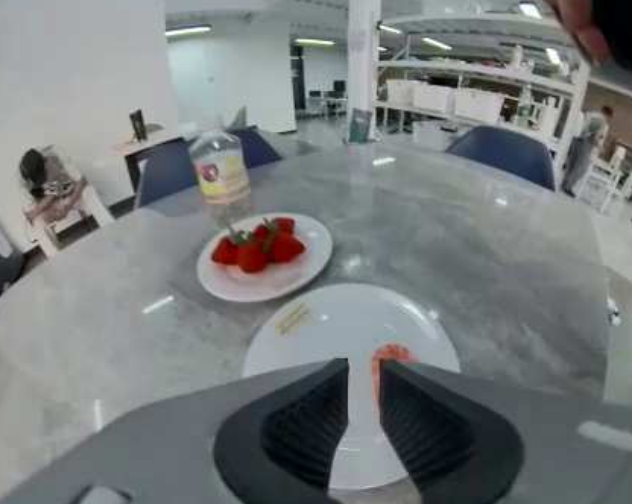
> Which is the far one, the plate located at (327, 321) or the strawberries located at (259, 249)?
the strawberries
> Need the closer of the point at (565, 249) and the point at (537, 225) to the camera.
the point at (565, 249)
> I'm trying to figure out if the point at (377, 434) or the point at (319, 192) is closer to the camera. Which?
the point at (377, 434)
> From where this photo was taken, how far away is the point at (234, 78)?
about 424.7 cm
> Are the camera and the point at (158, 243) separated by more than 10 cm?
yes
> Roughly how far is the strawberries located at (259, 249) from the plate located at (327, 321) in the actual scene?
about 9.9 cm
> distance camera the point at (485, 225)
about 27.6 cm
